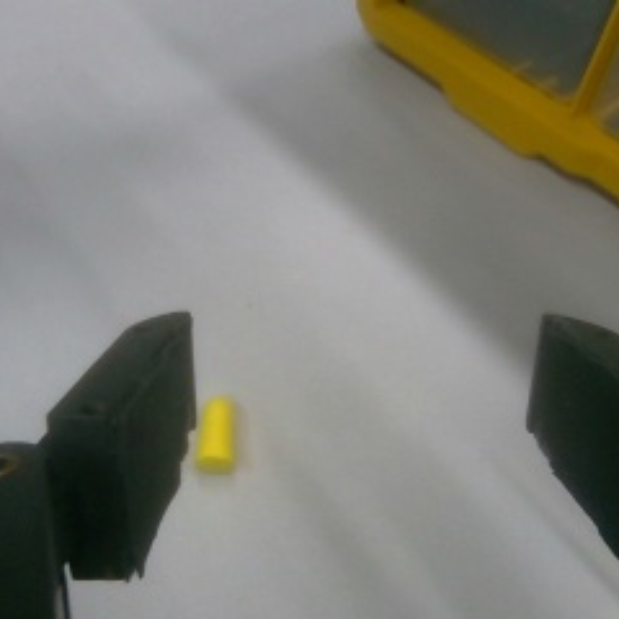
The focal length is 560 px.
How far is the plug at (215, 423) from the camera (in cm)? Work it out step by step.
Real size ≈ 2.6 cm
Edge pixels: (215, 395), (215, 473)
Size in pixels = 473 − 395 = 78 px
Distance = focal length × real size / size in pixels = 560 × 2.6 / 78 = 18.7 cm
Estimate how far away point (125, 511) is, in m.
0.069
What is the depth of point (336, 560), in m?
0.168
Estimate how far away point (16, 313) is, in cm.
21.8
